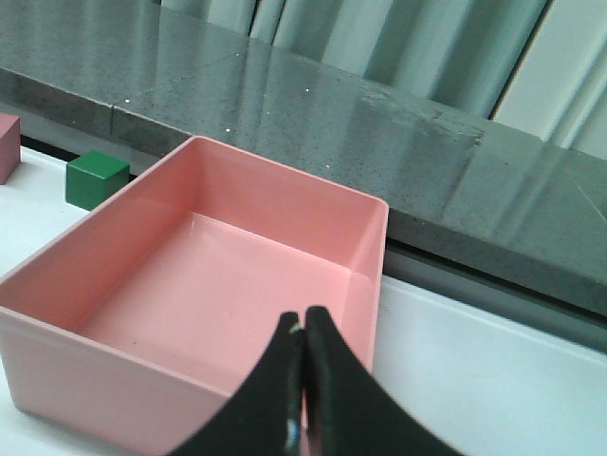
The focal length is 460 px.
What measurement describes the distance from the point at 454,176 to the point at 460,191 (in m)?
0.053

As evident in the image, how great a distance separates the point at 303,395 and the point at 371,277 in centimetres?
33.2

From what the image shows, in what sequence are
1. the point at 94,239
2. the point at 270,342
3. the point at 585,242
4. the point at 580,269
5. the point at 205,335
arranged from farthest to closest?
1. the point at 585,242
2. the point at 580,269
3. the point at 205,335
4. the point at 94,239
5. the point at 270,342

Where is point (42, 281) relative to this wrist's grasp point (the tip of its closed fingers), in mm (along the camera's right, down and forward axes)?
(-184, 12, 207)

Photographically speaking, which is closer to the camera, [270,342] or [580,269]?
[270,342]

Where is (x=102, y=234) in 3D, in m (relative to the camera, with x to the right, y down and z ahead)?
(-0.168, 0.013, 0.385)

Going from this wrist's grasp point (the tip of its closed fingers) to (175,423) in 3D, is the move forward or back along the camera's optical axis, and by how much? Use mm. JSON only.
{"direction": "forward", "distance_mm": 171}

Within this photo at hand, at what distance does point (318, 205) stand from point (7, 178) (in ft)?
1.186

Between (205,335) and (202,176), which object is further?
(202,176)

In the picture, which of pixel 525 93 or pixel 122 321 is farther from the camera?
pixel 525 93

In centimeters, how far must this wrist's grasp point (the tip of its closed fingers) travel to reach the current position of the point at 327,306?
38.1

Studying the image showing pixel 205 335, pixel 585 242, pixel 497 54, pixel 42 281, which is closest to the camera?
pixel 42 281

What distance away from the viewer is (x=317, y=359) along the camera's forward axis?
0.089 m

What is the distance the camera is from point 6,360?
293 mm

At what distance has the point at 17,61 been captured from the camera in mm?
602

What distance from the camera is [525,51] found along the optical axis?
3.209 feet

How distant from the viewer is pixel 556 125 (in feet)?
3.283

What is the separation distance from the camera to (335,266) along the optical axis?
55.8 cm

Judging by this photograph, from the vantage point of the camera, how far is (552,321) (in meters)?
0.564

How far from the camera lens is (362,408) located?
0.237 feet

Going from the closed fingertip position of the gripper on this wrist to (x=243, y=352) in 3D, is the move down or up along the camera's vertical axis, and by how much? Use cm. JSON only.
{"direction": "down", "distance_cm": 8.7}

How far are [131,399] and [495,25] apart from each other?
996mm

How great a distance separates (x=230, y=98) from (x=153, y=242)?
0.308m

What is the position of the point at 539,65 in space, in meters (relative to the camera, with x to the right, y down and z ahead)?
(0.479, -0.316, 0.968)

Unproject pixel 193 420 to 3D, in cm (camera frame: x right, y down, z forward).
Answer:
(-6.9, 12.2, 28.3)

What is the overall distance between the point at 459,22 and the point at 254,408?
108.6 cm

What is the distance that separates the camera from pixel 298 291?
50.0cm
